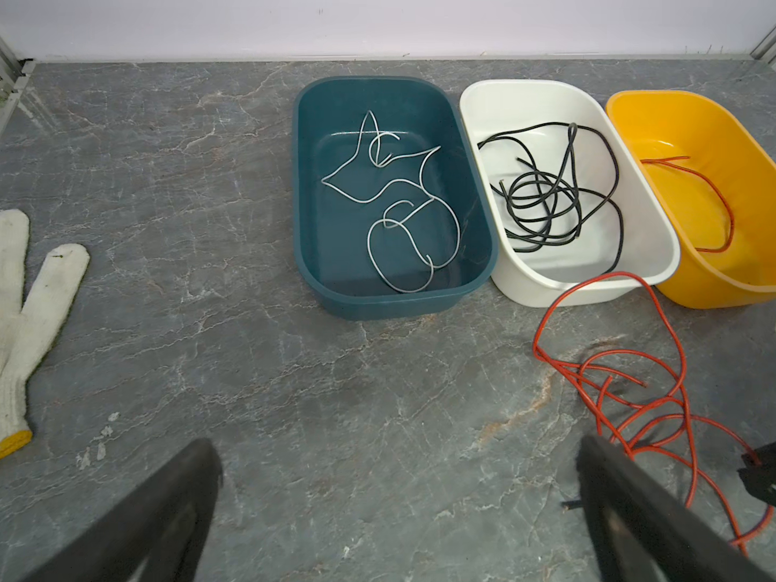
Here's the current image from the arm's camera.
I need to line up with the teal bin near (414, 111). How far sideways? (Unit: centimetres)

3.2 right

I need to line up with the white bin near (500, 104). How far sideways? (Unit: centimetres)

13.3 right

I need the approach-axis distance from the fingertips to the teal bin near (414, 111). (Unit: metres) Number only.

0.374

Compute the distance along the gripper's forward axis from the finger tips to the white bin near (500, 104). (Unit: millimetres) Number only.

389

